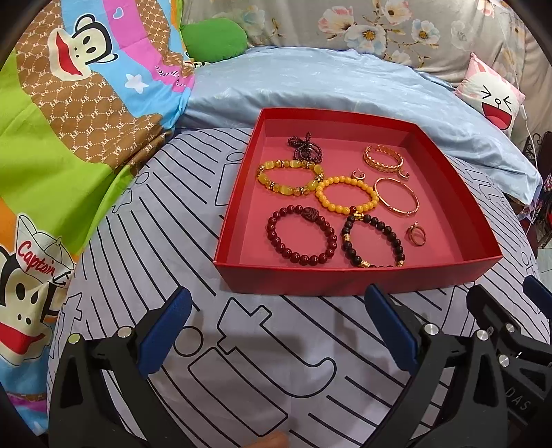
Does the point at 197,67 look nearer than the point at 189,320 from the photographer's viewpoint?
No

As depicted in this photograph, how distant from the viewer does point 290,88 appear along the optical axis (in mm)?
367

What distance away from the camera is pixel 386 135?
27.3cm

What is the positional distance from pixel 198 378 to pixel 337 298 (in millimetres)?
122

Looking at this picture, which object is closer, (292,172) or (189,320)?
(189,320)

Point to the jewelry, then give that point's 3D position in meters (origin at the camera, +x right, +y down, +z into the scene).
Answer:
[347, 196], at (0.077, -0.030, 0.220)

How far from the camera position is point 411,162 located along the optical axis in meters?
0.260

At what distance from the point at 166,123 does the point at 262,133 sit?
0.749 ft

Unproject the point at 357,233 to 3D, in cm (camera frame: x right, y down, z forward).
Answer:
(7.6, 0.9, 18.8)

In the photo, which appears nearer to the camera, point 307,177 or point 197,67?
point 307,177

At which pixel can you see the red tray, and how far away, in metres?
[345,277], 0.123 metres

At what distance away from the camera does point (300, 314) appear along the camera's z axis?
0.146m

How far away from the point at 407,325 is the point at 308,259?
0.353ft

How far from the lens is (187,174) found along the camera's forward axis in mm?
256

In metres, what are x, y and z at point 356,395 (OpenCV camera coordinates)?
(0.056, 0.120, 0.104)

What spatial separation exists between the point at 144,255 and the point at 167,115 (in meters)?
0.300

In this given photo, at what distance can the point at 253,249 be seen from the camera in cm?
18.2

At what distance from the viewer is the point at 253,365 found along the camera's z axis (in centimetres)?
12.3

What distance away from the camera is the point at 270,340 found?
135 mm
